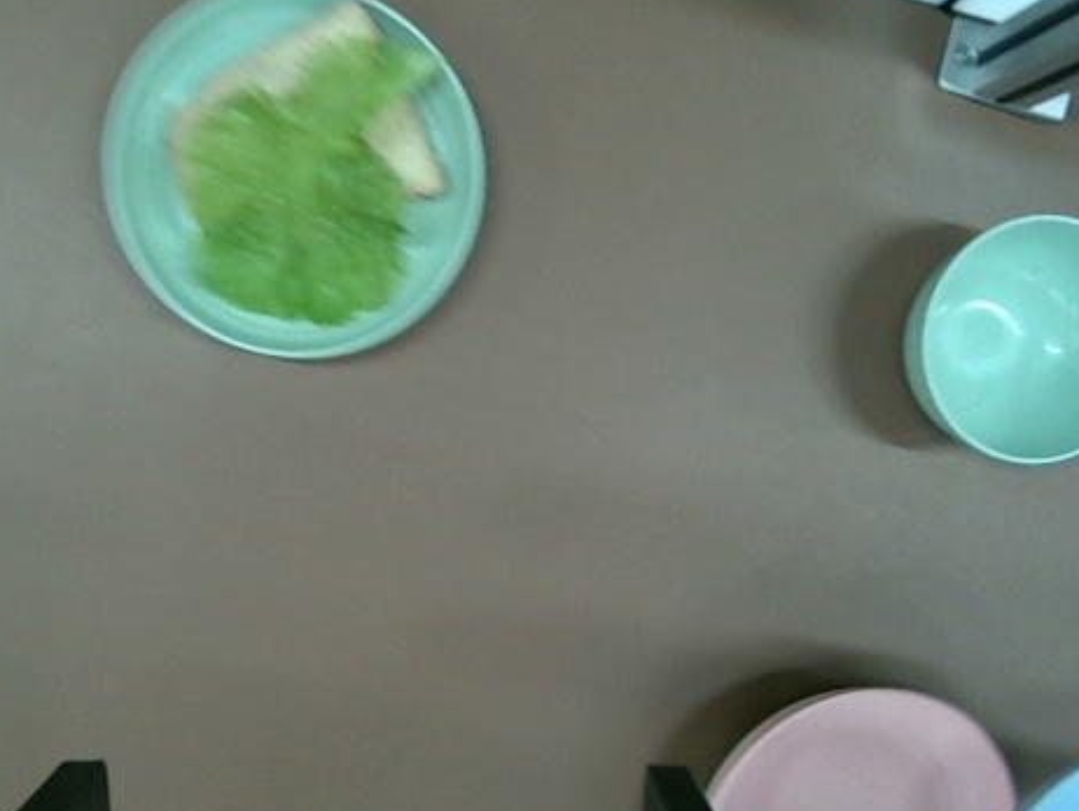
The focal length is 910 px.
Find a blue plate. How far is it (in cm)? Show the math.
Pixel: (230, 22)
Edges: (155, 30), (431, 306)
Size in pixels = √((431 − 155)² + (306 − 30)²) = 390 px
True size ≈ 21.1 cm
Depth = focal length × true size ÷ size in pixels = 910 × 21.1 ÷ 390 = 49.2 cm
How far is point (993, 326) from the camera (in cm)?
52.3
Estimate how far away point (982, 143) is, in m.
0.527
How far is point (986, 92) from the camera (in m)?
0.510
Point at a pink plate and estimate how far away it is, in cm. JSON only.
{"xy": [874, 793], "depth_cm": 53.5}
